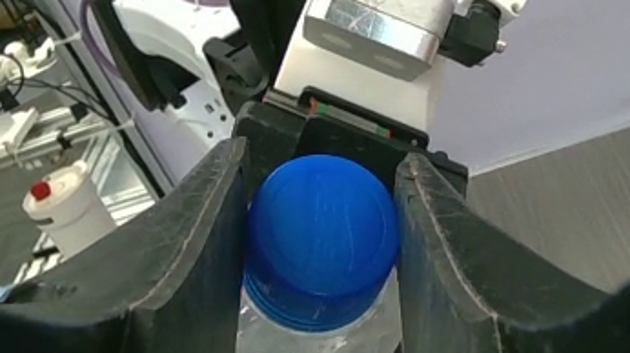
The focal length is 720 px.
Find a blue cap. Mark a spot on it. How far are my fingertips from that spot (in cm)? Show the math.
Where the fingertips would meet: at (322, 158), depth ≈ 14.9 cm
Blue cap: at (323, 219), depth ≈ 13.3 cm
Forward = object depth - fingertip depth = 13.3 - 14.9 = -1.6 cm
Right of the fingertips ≈ 0.0 cm
Down from the fingertips ≈ 0.9 cm
Total distance = sqrt(forward^2 + right^2 + down^2) = sqrt((-1.6)^2 + 0.0^2 + 0.9^2) = 1.8 cm
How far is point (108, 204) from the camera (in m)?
1.139
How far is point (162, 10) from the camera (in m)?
0.502
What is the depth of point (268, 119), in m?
0.240
